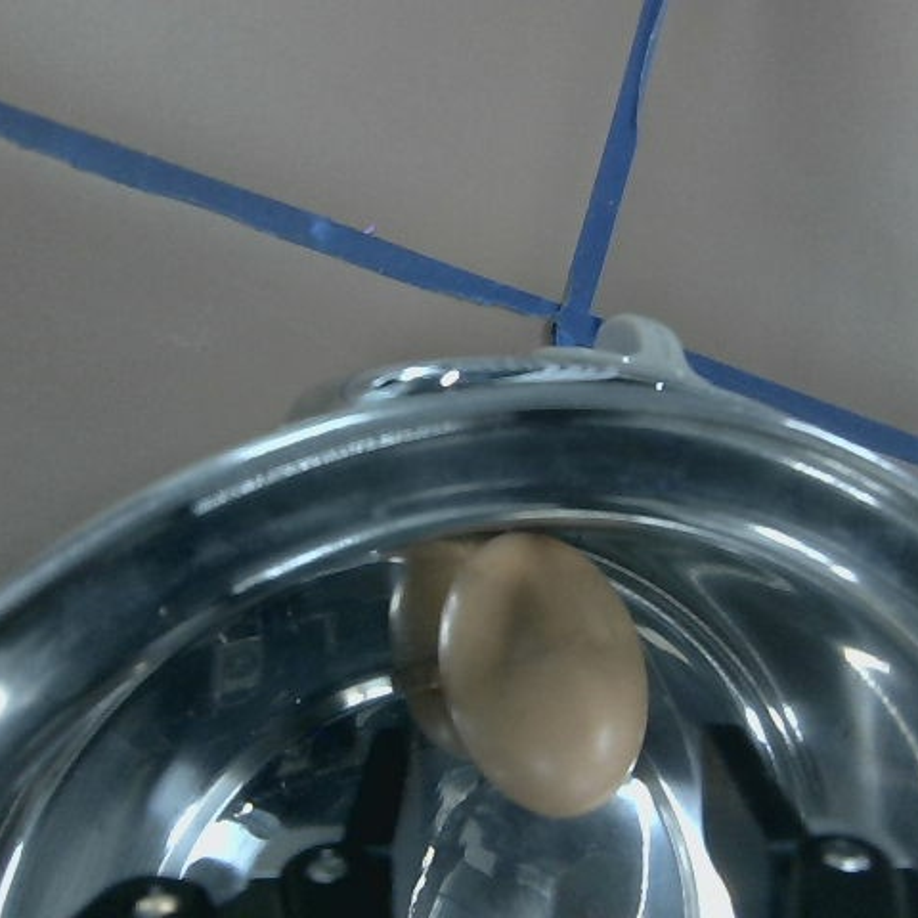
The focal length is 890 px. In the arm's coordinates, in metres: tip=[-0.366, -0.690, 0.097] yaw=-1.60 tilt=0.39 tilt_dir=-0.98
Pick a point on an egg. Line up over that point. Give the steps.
Egg: pixel (542, 660)
Where the gripper would land: (543, 771)
Gap right in the picture ≈ 0.000 m
Gap up in the picture ≈ 0.021 m
Picture right, in the arm's axes = (cos(yaw), sin(yaw)) = (cos(-1.60), sin(-1.60)) = (-0.029, -1.000)
Picture up, in the arm's axes = (-sin(yaw), cos(yaw)) = (1.000, -0.029)
Move = gap right × picture right + gap up × picture up = 0.000 × (-0.029, -1.000) + 0.021 × (1.000, -0.029) = (0.021, -0.001) m
Goal = tip + move = (-0.366, -0.690) + (0.021, -0.001) = (-0.345, -0.691) m
Length of the move = √(0.021² + (-0.001)²) = 0.021 m
Lined up before the move (within 0.02 m)? 0.021 ≥ 0.02, so no
